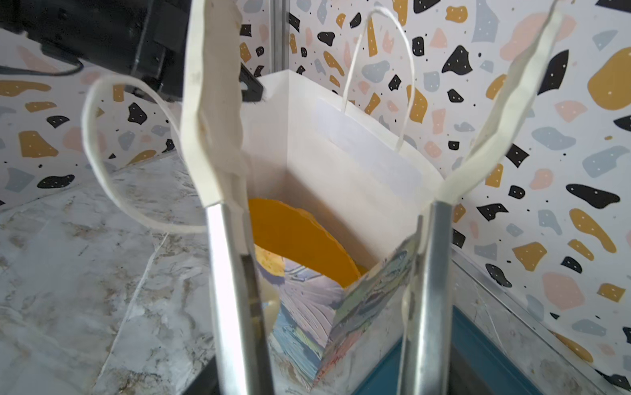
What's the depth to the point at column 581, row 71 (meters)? 0.28
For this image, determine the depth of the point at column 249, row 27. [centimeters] 59
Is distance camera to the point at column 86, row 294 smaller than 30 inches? Yes
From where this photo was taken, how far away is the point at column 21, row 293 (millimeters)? 391
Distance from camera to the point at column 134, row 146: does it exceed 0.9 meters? No
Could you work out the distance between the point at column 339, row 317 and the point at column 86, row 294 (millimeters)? 389
